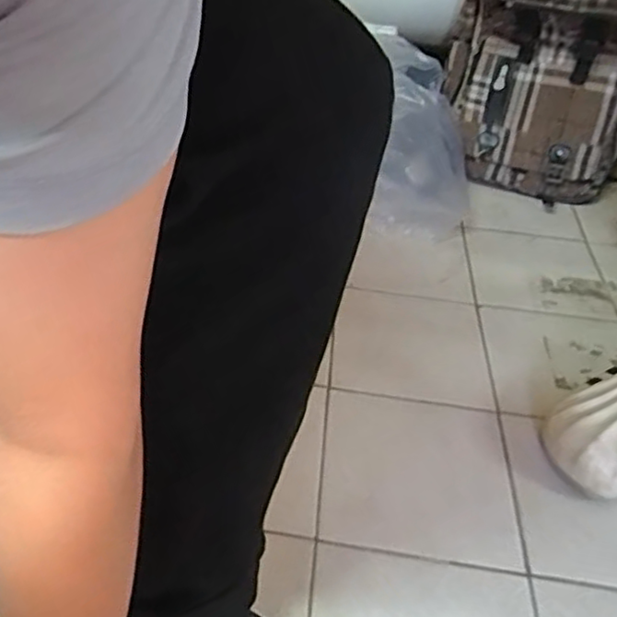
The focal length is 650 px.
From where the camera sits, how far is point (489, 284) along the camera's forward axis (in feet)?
3.11

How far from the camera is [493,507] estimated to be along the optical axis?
67.1 cm

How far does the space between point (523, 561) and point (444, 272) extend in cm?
43.2

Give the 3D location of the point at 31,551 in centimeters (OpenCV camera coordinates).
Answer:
(-12.1, 10.6, 28.0)

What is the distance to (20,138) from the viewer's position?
17.8 centimetres

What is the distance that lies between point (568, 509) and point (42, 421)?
22.69 inches

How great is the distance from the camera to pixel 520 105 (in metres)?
1.06

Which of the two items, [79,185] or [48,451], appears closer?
[79,185]

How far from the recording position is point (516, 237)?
3.416 feet

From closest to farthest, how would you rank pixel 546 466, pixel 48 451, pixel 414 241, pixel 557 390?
pixel 48 451 < pixel 546 466 < pixel 557 390 < pixel 414 241

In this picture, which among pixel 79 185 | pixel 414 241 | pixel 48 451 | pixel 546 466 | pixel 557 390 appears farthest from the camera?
pixel 414 241

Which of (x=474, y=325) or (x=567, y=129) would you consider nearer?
(x=474, y=325)

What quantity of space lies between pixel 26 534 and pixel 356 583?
1.288 ft

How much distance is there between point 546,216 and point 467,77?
0.27m

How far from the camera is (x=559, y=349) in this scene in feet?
2.83

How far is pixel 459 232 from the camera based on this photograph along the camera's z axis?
103.0 cm

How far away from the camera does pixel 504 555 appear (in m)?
0.63

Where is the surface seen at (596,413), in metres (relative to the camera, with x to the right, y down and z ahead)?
(0.295, 0.107, 0.700)

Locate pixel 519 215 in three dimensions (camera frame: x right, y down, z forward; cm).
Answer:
(34.2, -15.3, 108.0)

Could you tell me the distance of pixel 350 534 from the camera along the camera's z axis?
634mm

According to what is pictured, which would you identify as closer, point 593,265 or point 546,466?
point 546,466

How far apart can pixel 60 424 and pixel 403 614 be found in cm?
44.1

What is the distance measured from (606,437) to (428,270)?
14.10 inches
